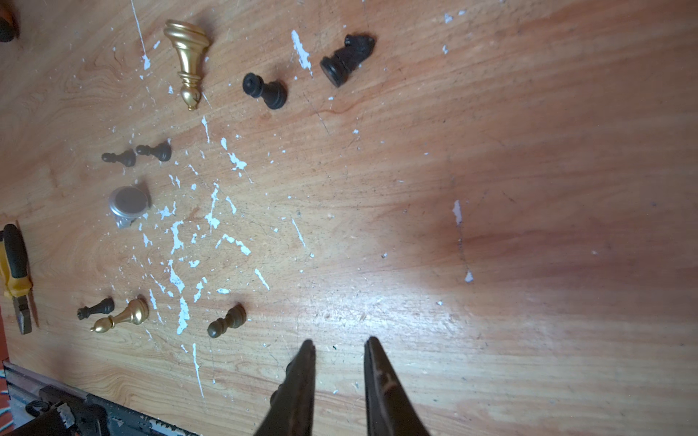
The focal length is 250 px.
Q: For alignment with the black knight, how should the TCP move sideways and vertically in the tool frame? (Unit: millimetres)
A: right 2 and up 100
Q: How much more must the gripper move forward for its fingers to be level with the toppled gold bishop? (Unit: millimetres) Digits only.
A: 155
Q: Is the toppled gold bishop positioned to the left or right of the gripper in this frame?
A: left
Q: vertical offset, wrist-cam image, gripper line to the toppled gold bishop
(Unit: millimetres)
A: up 104
